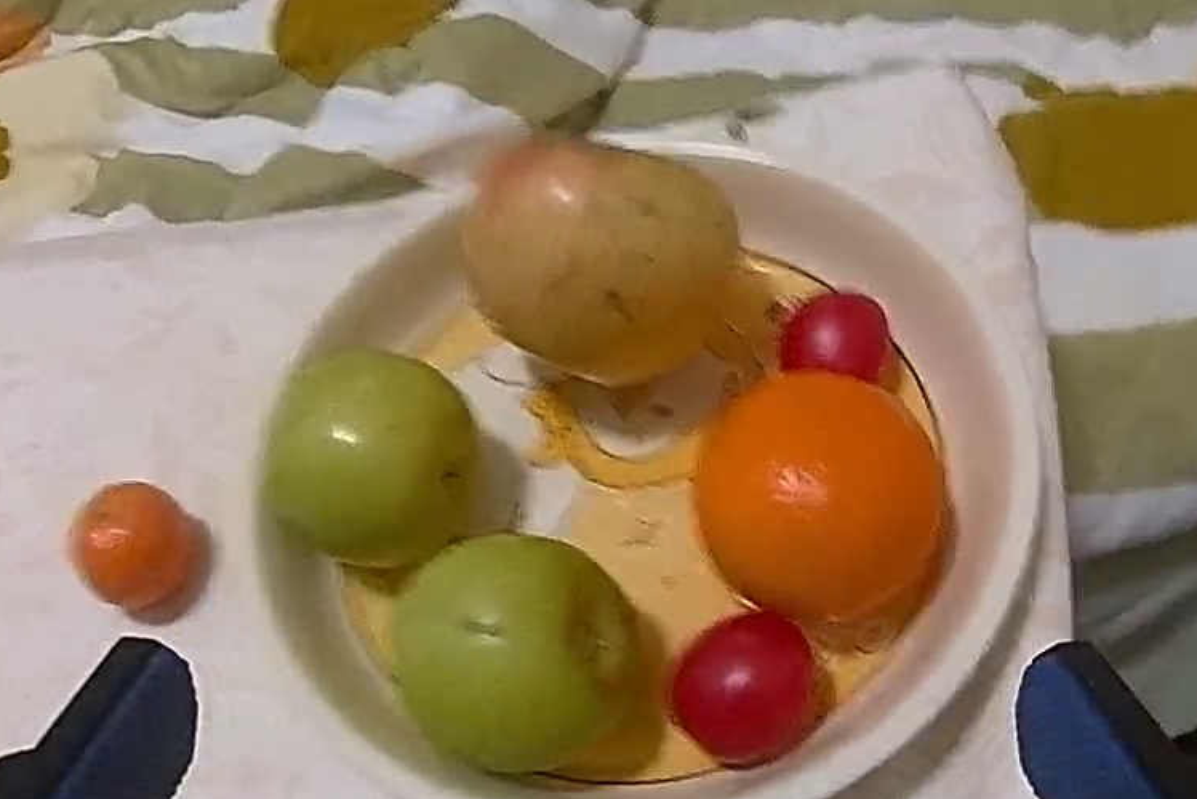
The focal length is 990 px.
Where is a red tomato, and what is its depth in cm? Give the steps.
Location: (743, 686)
Endpoints: (678, 724), (814, 656)
Size in pixels = √((814 - 678)² + (724 - 656)²) = 152 px
Actual size ≈ 3.2 cm
Depth = focal length × actual size / size in pixels = 990 × 3.2 / 152 = 20.8 cm
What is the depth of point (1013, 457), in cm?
21.0
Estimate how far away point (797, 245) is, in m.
0.28
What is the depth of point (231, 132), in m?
0.71
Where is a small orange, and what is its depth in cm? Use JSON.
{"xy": [130, 535], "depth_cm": 24.9}
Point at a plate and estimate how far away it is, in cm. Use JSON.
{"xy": [797, 216], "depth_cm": 27.8}
